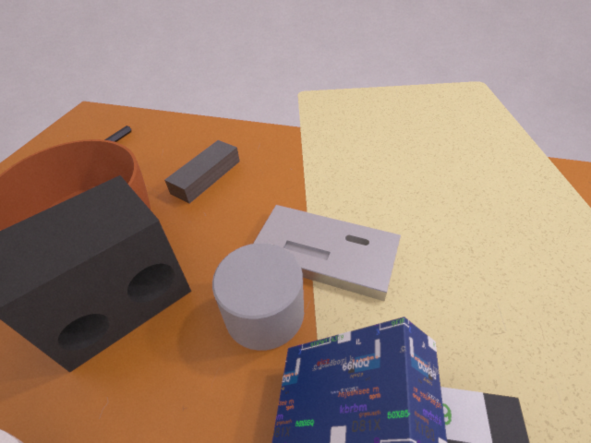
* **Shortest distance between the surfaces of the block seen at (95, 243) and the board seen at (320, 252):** 5 cm
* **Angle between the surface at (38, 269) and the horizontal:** 0°
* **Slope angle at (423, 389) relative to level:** 48°
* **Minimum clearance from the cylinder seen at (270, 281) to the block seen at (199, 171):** 11 cm
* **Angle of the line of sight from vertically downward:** 43°
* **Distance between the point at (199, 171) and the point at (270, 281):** 17 cm
